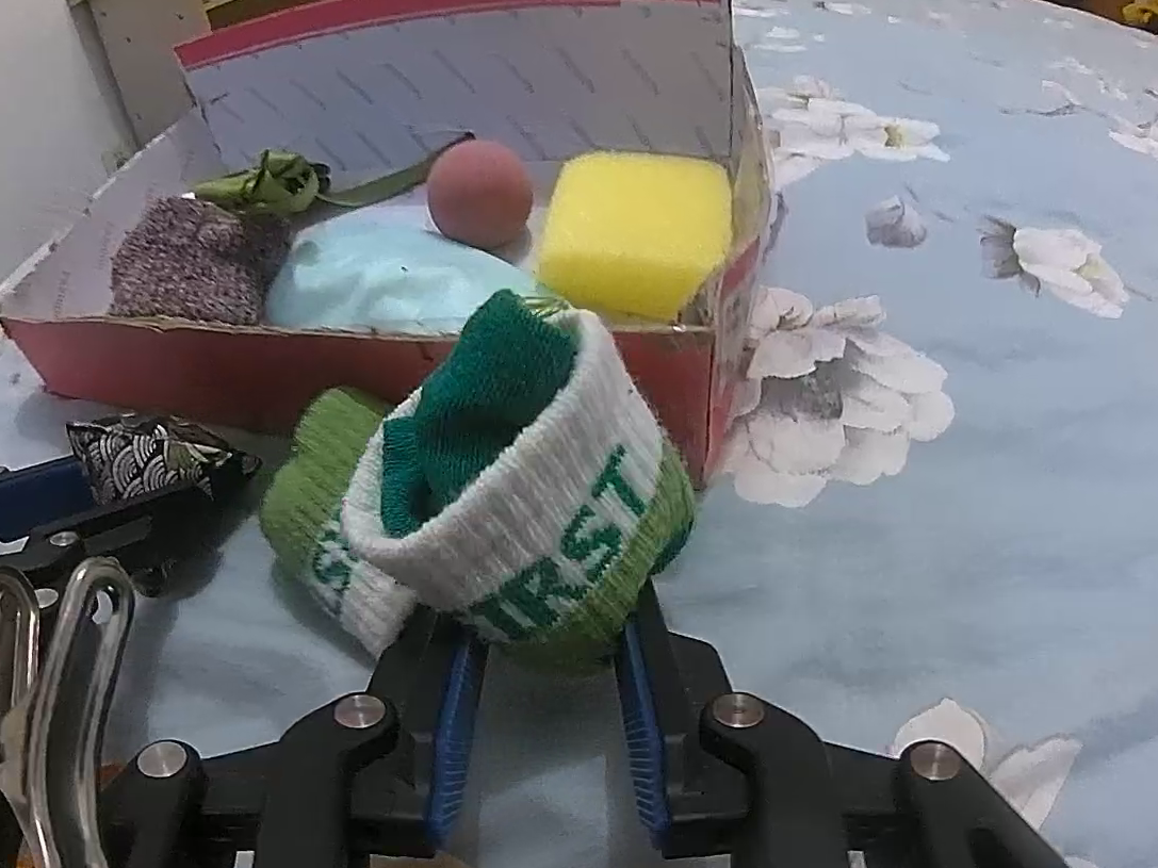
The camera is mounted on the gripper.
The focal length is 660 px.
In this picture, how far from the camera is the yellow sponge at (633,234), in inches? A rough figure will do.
7 in
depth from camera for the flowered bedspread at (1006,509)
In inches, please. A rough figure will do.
5 in
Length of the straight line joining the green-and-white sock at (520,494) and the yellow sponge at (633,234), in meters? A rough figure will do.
0.12 m
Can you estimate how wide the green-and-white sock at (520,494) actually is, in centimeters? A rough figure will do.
5 cm
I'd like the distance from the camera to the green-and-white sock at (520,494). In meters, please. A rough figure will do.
0.09 m
